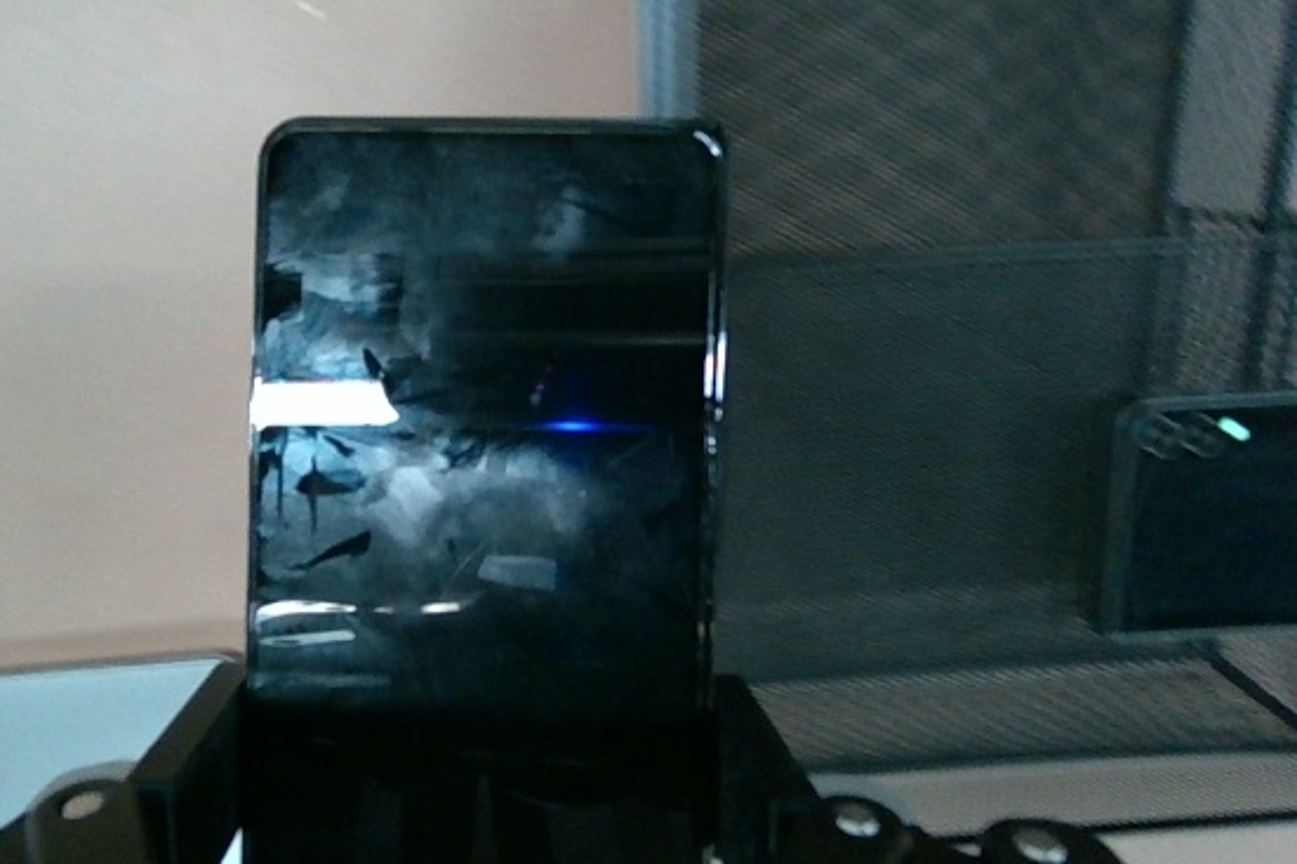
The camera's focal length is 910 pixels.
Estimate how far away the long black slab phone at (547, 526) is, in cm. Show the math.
Physical span: about 6.6 cm
Edge pixels: (250, 523), (711, 529)
Span in pixels = sqrt((711 - 250)^2 + (529 - 523)^2) = 461 px
Depth = focal length * physical span / span in pixels = 910 * 6.6 / 461 = 13.0 cm
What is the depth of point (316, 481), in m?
0.13
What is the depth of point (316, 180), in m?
0.13
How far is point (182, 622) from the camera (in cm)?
44.5
